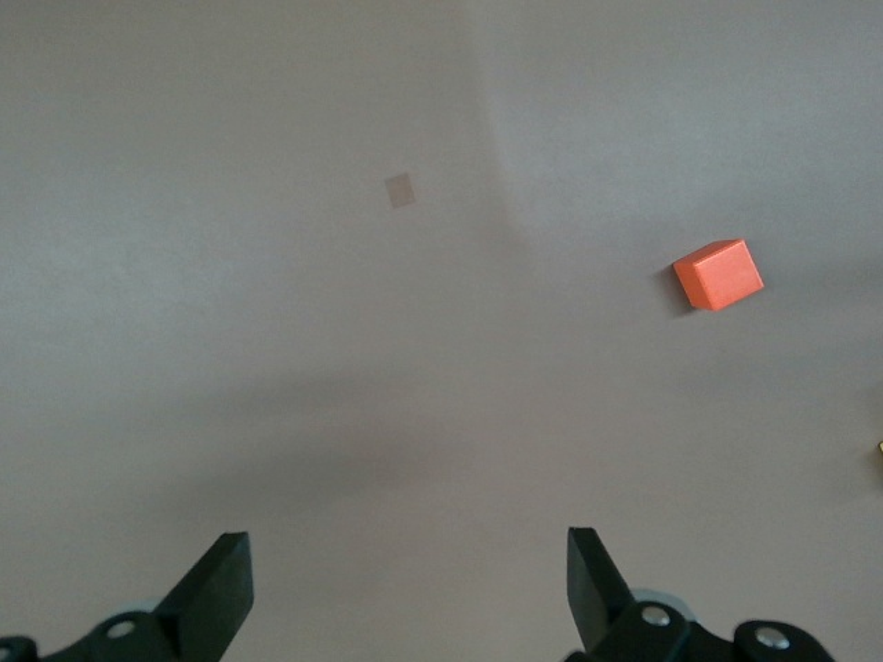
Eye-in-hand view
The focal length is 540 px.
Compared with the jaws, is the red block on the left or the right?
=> Pretty sure it's right.
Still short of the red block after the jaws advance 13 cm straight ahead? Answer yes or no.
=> yes
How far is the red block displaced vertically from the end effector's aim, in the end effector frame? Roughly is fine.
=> 9 cm up in the wrist view.
